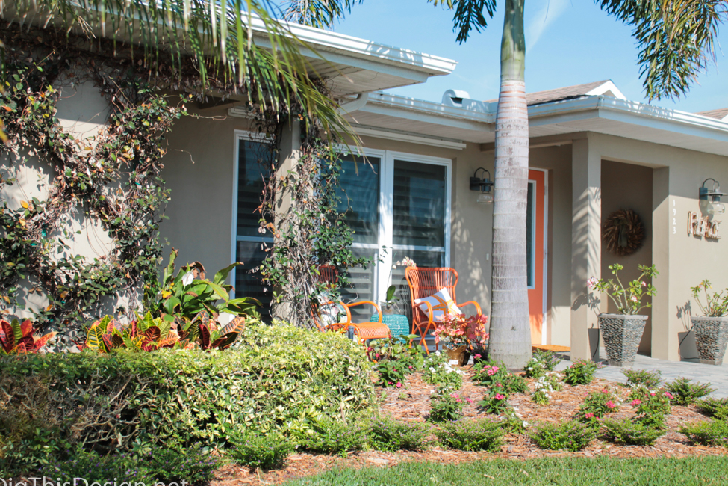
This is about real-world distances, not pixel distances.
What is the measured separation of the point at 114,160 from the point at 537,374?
3852 millimetres

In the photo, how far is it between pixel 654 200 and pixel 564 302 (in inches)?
72.0

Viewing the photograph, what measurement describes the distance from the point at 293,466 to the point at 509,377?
7.28 feet

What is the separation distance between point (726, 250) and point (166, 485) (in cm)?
816

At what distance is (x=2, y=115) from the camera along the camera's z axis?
4432mm

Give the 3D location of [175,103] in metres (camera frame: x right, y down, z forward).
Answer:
(-1.90, -1.41, 6.34)

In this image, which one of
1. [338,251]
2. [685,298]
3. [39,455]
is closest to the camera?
[39,455]

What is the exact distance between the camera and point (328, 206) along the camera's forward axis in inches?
232

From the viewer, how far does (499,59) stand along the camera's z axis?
5.83 metres

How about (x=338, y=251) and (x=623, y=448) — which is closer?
(x=623, y=448)

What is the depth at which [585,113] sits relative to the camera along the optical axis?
669 centimetres

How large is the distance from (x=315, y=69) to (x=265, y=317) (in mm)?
2728

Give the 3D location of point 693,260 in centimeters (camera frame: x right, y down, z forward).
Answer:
(430, 23, 810)

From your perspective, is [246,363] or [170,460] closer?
[170,460]

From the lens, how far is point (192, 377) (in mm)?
3428

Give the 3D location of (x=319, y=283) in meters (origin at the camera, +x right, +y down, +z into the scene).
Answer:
(-0.41, 0.37, 5.76)

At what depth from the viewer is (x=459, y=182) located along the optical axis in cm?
809

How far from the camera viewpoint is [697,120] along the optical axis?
23.8 feet

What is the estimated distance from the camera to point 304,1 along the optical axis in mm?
7957

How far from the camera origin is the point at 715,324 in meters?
7.73

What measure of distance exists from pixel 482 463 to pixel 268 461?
1169 mm

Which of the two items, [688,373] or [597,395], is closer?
[597,395]

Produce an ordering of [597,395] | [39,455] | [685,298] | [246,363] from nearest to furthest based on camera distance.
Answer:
[39,455], [246,363], [597,395], [685,298]
